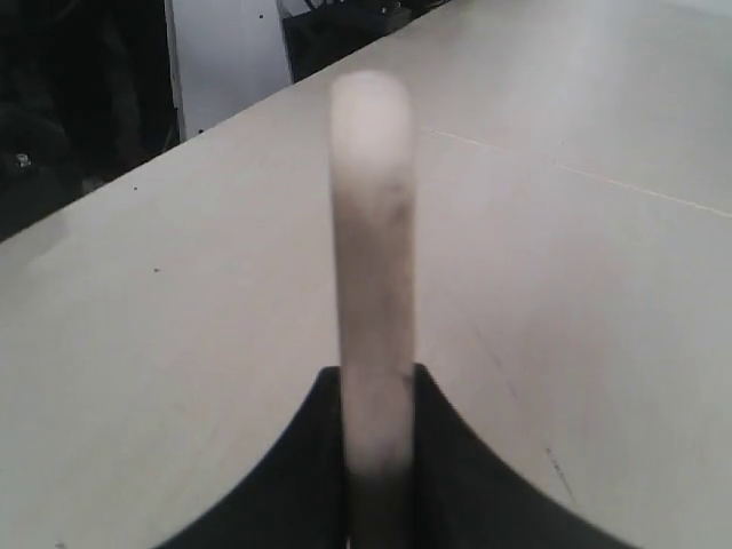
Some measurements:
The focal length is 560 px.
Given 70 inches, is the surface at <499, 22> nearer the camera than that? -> Yes.
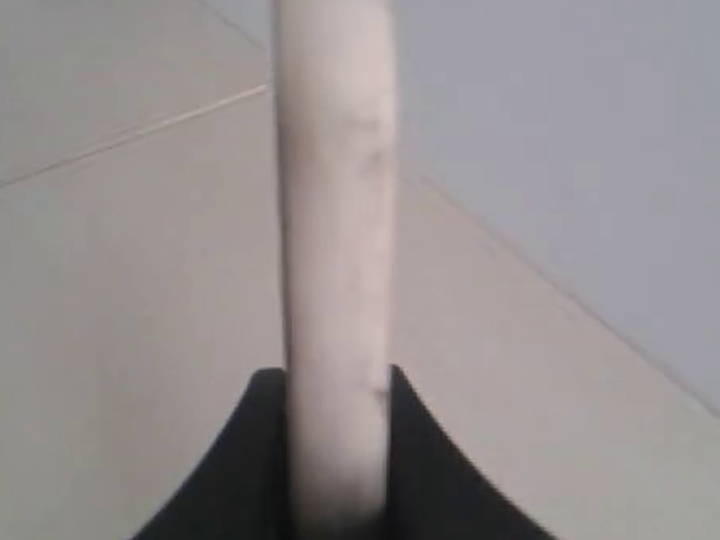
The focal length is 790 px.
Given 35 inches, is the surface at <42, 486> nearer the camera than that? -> Yes.
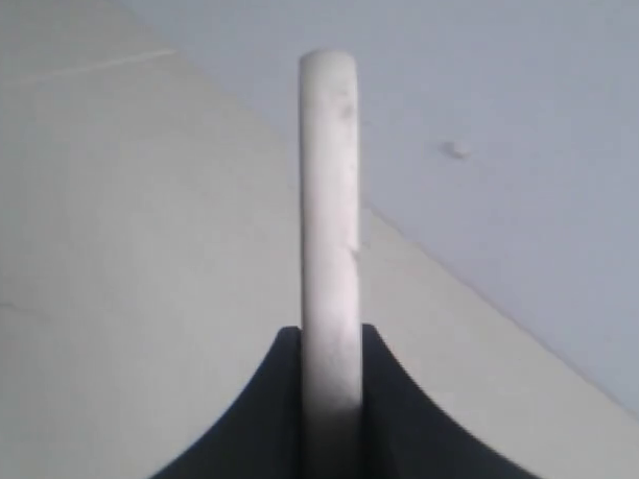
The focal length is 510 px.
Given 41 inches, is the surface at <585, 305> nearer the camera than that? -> Yes.
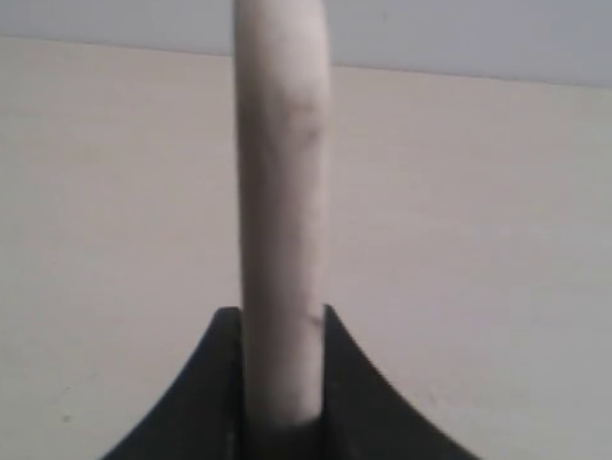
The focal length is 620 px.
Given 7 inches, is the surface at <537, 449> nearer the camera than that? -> No.
